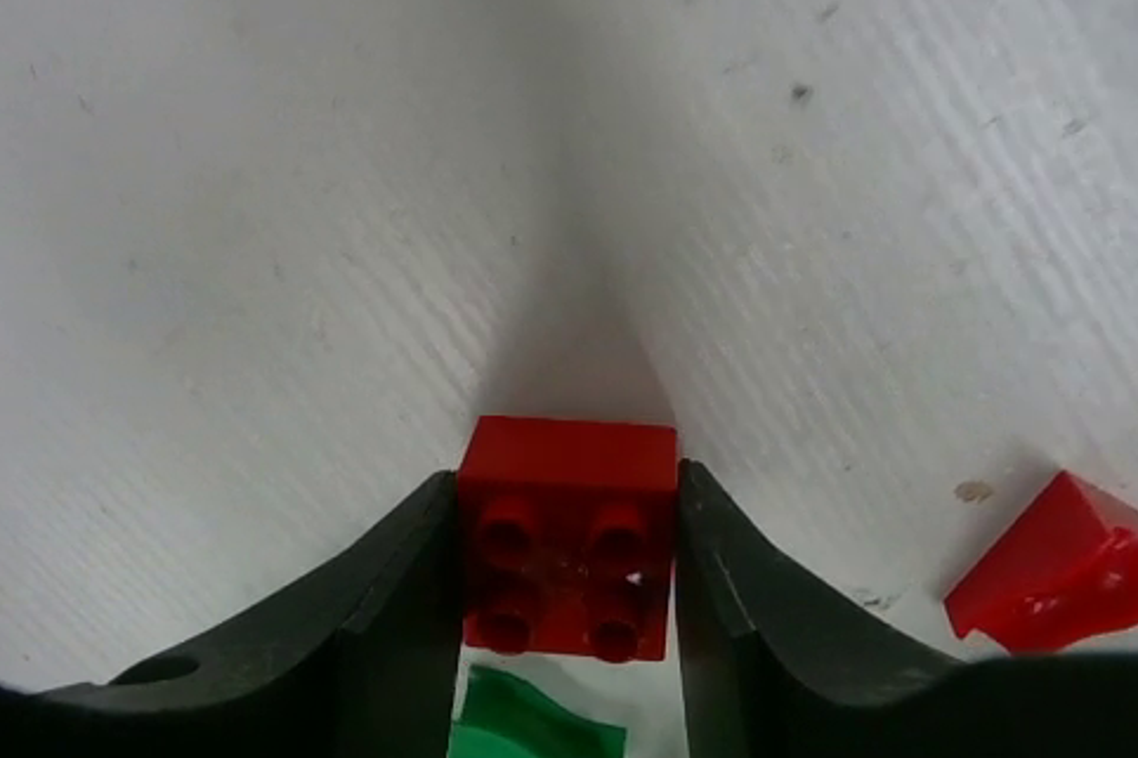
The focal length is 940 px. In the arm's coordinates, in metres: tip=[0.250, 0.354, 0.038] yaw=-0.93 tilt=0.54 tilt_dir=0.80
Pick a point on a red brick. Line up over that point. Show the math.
Red brick: at (570, 544)
Going straight down, the gripper lands at: (571, 486)
Gap right in the picture ≈ 0.002 m
Gap up in the picture ≈ -0.004 m
Picture right, in the arm's axes = (cos(yaw), sin(yaw)) = (cos(-0.93), sin(-0.93)) = (0.598, -0.802)
Picture up, in the arm's axes = (-sin(yaw), cos(yaw)) = (0.802, 0.598)
Move = gap right × picture right + gap up × picture up = 0.002 × (0.598, -0.802) + (-0.004) × (0.802, 0.598) = (-0.002, -0.004) m
New position = tip + move = (0.250, 0.354) + (-0.002, -0.004) = (0.248, 0.350) m
Distance to move = √((-0.002)² + (-0.004)²) = 0.004 m
Lined up before the move (within 0.02 m)? 0.004 < 0.02, so yes
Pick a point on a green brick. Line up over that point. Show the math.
Green brick: at (532, 749)
Going straight down, the gripper lands at: (571, 486)
Gap right in the picture ≈ -0.008 m
Gap up in the picture ≈ -0.053 m
Picture right, in the arm's axes = (cos(yaw), sin(yaw)) = (cos(-0.93), sin(-0.93)) = (0.598, -0.802)
Picture up, in the arm's axes = (-sin(yaw), cos(yaw)) = (0.802, 0.598)
Move = gap right × picture right + gap up × picture up = -0.008 × (0.598, -0.802) + (-0.053) × (0.802, 0.598) = (-0.047, -0.025) m
New position = tip + move = (0.250, 0.354) + (-0.047, -0.025) = (0.203, 0.329) m
Distance to move = √((-0.047)² + (-0.025)²) = 0.053 m
Lined up before the move (within 0.02 m)? 0.053 ≥ 0.02, so no
